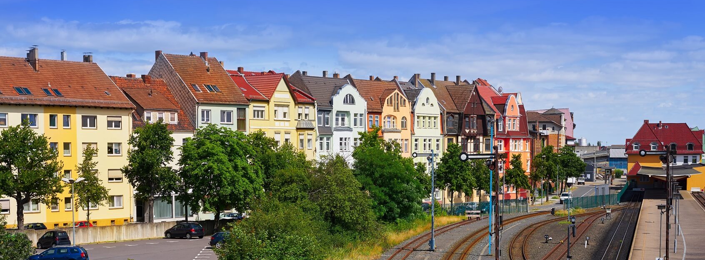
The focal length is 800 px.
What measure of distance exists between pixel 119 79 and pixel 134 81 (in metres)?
1.23

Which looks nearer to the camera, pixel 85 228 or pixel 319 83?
pixel 85 228

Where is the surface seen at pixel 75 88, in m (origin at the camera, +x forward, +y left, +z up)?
(61.22, 21.09, 3.14)

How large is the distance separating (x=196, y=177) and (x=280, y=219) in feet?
77.6

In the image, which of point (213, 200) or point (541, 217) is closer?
point (213, 200)

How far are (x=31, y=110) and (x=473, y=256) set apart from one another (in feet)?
108

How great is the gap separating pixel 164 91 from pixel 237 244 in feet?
142

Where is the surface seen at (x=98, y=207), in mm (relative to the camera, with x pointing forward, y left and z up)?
(60438, 19125, -5862)

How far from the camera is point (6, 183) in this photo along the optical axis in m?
49.6

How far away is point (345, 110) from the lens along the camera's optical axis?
78.5 metres

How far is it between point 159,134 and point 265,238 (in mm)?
29132

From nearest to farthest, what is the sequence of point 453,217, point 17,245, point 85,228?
point 17,245, point 85,228, point 453,217

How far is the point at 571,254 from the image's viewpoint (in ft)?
164

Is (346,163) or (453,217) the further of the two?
(453,217)

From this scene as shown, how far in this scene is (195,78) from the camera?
7035 cm

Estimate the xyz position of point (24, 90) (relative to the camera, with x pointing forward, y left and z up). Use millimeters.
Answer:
(58324, 23717, 2893)

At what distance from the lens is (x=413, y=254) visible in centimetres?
4889

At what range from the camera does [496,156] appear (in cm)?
3193

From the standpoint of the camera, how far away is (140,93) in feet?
219

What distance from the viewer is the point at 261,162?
60.6 metres

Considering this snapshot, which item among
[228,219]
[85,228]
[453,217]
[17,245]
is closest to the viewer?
[17,245]

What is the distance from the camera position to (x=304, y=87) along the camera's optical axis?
7743cm

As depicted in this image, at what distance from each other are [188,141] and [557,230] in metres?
29.7
